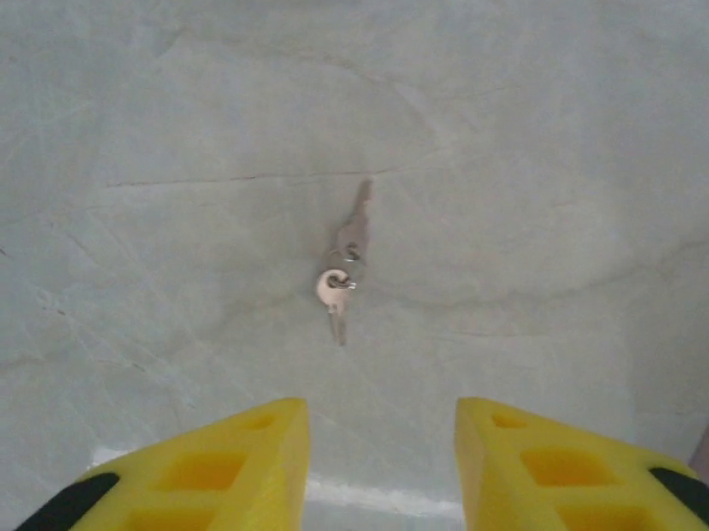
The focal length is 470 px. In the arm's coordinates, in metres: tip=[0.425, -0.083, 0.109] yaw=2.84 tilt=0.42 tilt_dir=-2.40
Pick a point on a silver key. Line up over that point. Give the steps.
Silver key: pixel (335, 284)
Spot straight below the gripper: (327, 313)
Offset right in the picture ≈ 0.003 m
Offset up in the picture ≈ 0.011 m
Picture right, in the arm's axes = (cos(yaw), sin(yaw)) = (cos(2.84), sin(2.84)) = (-0.955, 0.297)
Picture up, in the arm's axes = (-sin(yaw), cos(yaw)) = (-0.297, -0.955)
Move = offset right × picture right + offset up × picture up = 0.003 × (-0.955, 0.297) + 0.011 × (-0.297, -0.955) = (-0.006, -0.010) m
Target = tip + move = (0.425, -0.083) + (-0.006, -0.010) = (0.419, -0.093) m
Distance to move = √((-0.006)² + (-0.010)²) = 0.012 m
Already lined up (within 0.02 m)? 0.012 < 0.02, so yes
